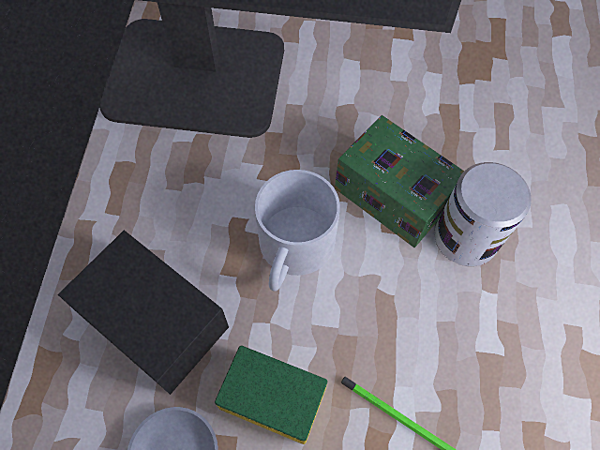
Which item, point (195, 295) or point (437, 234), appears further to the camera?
point (437, 234)

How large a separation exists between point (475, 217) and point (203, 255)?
29.9 centimetres

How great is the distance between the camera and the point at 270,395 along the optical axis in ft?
1.869

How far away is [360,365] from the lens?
0.618 metres

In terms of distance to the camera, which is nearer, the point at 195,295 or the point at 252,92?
the point at 195,295

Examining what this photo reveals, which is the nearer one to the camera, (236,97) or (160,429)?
(160,429)

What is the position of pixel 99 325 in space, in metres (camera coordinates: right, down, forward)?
(-0.192, 0.097, 0.566)

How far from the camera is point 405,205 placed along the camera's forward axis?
2.045ft

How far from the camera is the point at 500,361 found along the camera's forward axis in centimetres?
62.1

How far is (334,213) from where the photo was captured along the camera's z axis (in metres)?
0.637

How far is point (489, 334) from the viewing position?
63.4cm

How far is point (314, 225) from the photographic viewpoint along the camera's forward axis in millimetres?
684

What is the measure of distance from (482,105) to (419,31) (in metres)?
0.144

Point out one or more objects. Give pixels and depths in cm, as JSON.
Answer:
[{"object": "monitor", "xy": [232, 67], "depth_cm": 77.6}, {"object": "sponge", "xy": [271, 394], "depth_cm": 57.0}]

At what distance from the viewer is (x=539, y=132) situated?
2.453 ft

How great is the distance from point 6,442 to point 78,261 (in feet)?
0.644

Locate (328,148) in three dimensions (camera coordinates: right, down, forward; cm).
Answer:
(3.6, -9.5, 73.4)

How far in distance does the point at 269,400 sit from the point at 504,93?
0.498 m
